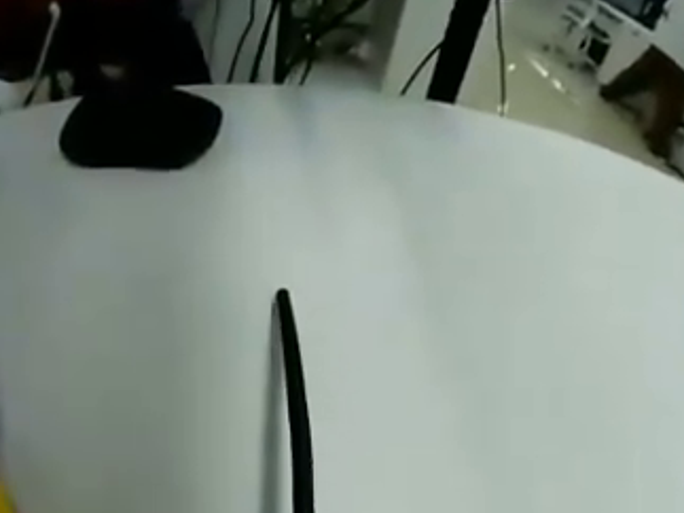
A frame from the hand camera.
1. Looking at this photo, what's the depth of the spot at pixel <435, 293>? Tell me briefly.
Roughly 0.217 m from the viewpoint.
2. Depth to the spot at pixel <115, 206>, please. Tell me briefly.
Roughly 0.218 m from the viewpoint.
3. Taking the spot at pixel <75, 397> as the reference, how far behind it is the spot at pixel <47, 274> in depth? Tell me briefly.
0.036 m behind.
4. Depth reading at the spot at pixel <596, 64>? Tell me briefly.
3.162 m from the camera.
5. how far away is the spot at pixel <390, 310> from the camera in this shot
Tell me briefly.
About 0.204 m.
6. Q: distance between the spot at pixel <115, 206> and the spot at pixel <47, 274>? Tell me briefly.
About 0.053 m apart.
